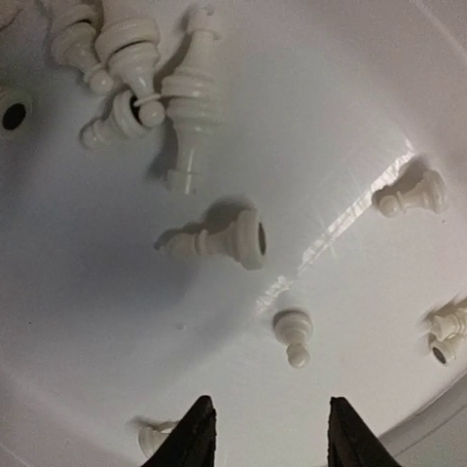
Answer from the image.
Q: Estimate how far the white pawn located at [428, 195] sits to the left or right of the gripper tips. I need it in cm. A rough figure will do. Use signs: + is right.
A: 6
Q: What is the projected distance from the fingertips to the white pawn located at [428, 195] along the approach direction, in cm? A rough figure will do.
A: 4
Q: vertical gripper-frame offset to the white pawn located at [428, 195], in cm? A rough figure will do. Use signs: + is up.
A: 6
